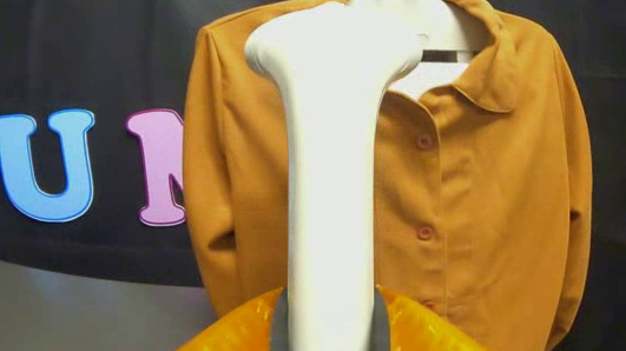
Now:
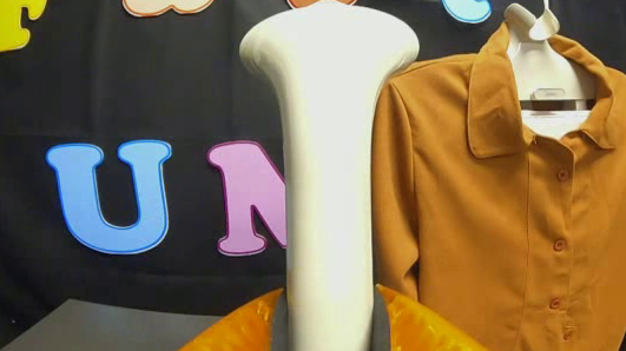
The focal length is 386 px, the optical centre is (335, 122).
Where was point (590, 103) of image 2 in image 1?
[473, 54]
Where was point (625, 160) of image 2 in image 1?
[529, 130]
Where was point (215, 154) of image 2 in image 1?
[133, 122]
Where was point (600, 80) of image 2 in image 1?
[484, 25]
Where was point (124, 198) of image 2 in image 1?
[54, 166]
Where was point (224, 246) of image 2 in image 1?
[145, 216]
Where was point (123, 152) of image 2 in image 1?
[52, 121]
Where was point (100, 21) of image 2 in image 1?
[37, 0]
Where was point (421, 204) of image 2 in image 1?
[230, 164]
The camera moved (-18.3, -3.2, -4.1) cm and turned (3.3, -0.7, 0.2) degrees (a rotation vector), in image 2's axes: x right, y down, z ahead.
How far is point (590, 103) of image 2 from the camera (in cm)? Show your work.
Same point in image 1: (473, 54)
Lens distortion: too large to triangulate
Depth by eye ≈ 43.0 cm
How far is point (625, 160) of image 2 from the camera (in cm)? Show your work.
Same point in image 1: (529, 130)
Lens distortion: too large to triangulate
Depth by eye ≈ 41.7 cm
